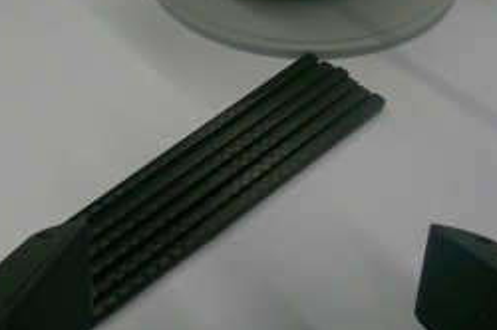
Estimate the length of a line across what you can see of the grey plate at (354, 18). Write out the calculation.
Physical span ≈ 12.3 cm
Edge pixels: (173, 15), (442, 15)
Span in pixels = 442 − 173 = 269 px
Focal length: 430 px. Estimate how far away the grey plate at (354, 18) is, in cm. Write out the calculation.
Distance = focal length × physical span / span in pixels = 430 × 12.3 / 269 = 19.7 cm
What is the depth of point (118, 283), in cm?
13.3
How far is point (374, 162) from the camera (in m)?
0.158
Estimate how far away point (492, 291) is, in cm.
7.3
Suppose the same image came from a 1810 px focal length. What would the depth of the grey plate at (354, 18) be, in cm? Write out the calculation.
Distance = focal length × physical span / span in pixels = 1810 × 12.3 / 269 = 82.8 cm
